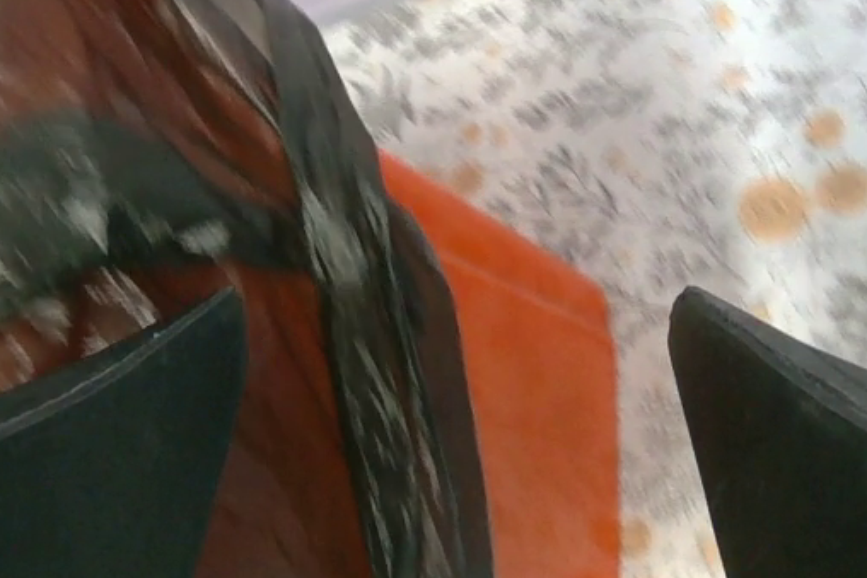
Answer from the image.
**What is the distance that the fingertips are from the trash bag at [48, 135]?**
0.087 m

